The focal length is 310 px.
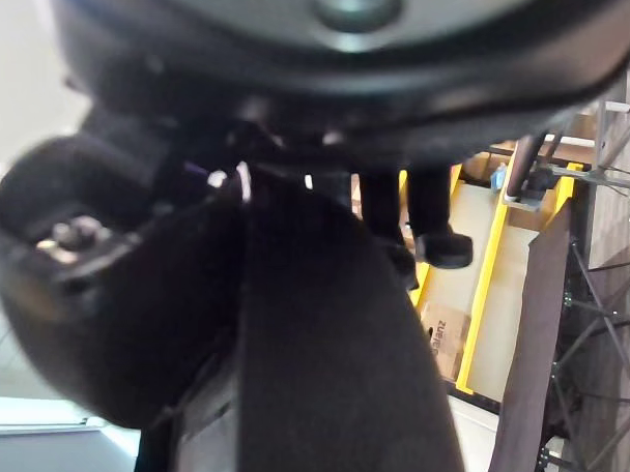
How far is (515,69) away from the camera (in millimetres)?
49

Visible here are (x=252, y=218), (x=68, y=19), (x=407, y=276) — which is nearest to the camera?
(x=68, y=19)

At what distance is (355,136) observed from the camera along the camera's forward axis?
6.1 cm

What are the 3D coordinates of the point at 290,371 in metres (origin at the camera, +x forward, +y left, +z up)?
(0.048, 0.004, -0.021)

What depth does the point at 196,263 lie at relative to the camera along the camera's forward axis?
0.062 meters

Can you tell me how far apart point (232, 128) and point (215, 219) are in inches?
0.71

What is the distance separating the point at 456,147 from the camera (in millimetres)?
66

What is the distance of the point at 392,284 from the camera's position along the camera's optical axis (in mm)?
62

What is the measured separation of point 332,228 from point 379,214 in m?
0.050

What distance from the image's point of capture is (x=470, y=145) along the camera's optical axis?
6.5 centimetres

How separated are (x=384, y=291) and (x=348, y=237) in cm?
1.4

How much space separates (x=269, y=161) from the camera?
0.071 m

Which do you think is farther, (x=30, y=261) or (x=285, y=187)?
(x=285, y=187)

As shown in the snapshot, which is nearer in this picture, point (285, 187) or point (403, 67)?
point (403, 67)

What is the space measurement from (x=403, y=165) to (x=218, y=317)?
0.177 feet

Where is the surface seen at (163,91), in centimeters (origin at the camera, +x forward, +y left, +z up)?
(5.2, 2.5, 2.4)

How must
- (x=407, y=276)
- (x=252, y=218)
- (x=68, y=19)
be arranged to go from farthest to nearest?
(x=407, y=276) > (x=252, y=218) > (x=68, y=19)

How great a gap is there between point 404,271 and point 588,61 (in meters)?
0.062

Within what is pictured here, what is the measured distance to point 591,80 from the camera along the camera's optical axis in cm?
5.4

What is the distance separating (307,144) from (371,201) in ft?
0.180

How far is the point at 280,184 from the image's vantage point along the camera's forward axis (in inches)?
2.92

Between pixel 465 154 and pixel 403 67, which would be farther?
pixel 465 154

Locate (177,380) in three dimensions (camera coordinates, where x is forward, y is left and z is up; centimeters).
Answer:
(6.4, 2.8, -3.0)
